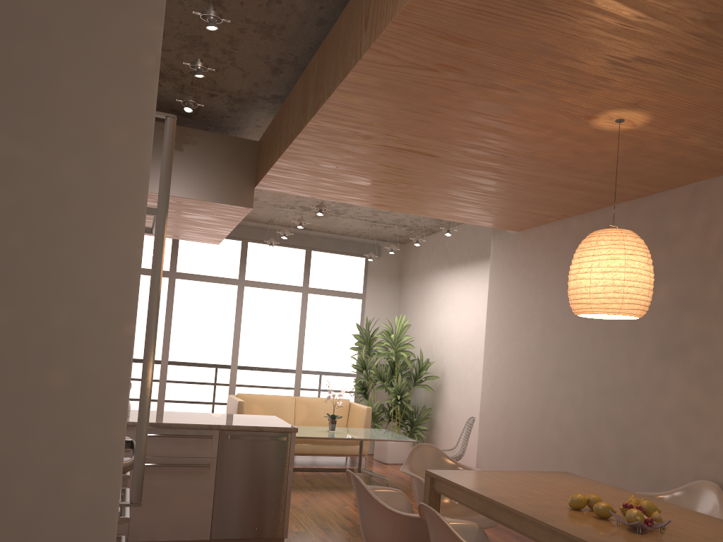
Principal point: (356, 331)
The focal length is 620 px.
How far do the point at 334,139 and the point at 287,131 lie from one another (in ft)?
1.53

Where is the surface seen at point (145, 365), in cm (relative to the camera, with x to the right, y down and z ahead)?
(-47, 7, 138)

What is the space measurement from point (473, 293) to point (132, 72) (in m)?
7.50

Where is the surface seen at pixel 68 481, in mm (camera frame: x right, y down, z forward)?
(-409, 213, 883)

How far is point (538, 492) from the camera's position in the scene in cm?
330

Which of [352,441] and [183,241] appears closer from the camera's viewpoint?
[352,441]

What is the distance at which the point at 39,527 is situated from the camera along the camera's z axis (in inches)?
34.2

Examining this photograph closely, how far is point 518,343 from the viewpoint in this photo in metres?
5.91

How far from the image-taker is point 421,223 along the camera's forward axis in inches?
346

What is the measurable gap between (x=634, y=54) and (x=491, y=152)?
1345 mm

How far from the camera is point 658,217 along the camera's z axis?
444cm

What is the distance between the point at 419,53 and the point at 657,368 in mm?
2843

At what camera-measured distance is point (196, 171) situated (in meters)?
5.06

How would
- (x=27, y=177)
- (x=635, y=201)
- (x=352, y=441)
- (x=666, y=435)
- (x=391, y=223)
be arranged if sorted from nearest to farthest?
1. (x=27, y=177)
2. (x=666, y=435)
3. (x=635, y=201)
4. (x=352, y=441)
5. (x=391, y=223)

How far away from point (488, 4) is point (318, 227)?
744cm

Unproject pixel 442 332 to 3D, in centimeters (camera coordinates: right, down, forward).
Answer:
(122, 2, 890)

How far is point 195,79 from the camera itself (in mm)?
4595

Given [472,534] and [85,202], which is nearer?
[85,202]

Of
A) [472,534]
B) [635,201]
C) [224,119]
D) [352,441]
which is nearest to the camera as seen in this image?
[472,534]

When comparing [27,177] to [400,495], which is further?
[400,495]

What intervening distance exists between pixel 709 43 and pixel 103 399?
2644 mm

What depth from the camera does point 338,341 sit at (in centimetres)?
1010

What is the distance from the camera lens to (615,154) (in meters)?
3.77
